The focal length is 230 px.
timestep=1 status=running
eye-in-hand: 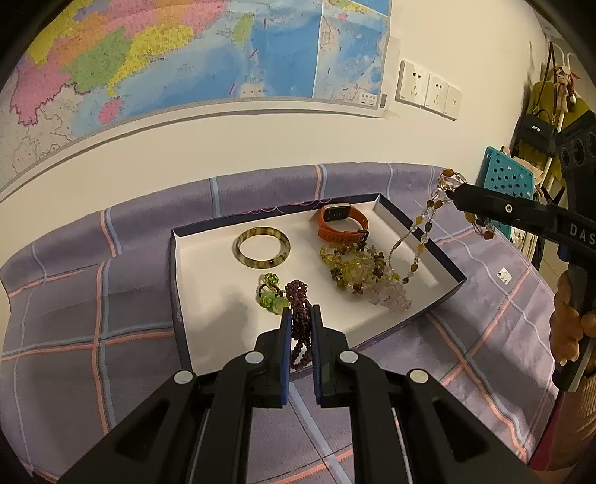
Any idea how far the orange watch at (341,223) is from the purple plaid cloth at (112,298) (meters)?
0.303
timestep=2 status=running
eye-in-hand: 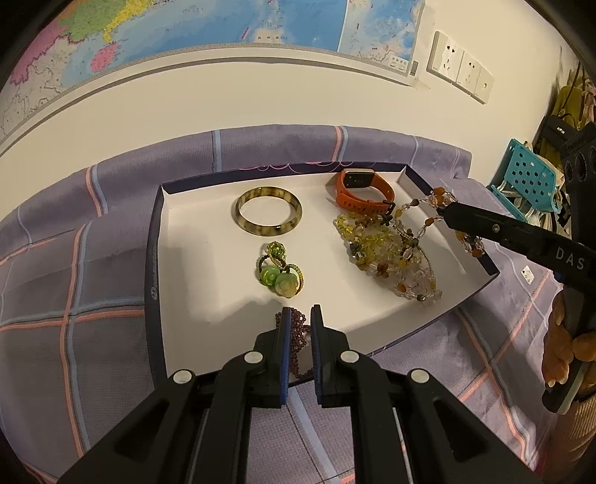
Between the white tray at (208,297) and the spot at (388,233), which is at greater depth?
spot at (388,233)
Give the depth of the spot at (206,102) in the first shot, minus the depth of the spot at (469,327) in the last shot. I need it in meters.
0.060
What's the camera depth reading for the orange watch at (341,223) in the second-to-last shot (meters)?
0.307
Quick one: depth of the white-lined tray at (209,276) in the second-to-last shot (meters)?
0.225
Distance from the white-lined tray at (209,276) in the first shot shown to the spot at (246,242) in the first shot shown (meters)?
0.061
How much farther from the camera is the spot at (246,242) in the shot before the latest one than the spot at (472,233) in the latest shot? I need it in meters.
0.141
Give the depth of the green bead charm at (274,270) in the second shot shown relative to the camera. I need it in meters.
0.161
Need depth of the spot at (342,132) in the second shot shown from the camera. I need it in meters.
0.284
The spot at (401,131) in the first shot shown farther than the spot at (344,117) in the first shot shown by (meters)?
0.062
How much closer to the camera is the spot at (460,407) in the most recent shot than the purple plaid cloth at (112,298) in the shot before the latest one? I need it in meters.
0.139
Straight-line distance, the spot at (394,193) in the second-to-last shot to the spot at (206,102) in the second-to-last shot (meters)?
0.397
